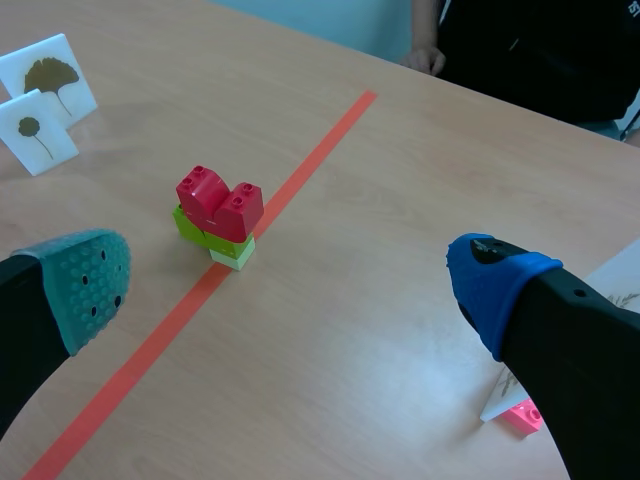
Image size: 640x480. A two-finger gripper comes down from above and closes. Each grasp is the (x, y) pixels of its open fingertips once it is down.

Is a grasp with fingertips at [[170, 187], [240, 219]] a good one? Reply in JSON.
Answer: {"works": false, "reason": "finger_hits_object"}

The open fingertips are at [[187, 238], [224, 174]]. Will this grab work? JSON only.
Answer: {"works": true}

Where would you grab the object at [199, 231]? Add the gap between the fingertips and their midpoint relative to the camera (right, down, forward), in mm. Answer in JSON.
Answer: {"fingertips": [[176, 199], [268, 221]], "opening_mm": 85, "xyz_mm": [-92, -24, 344]}

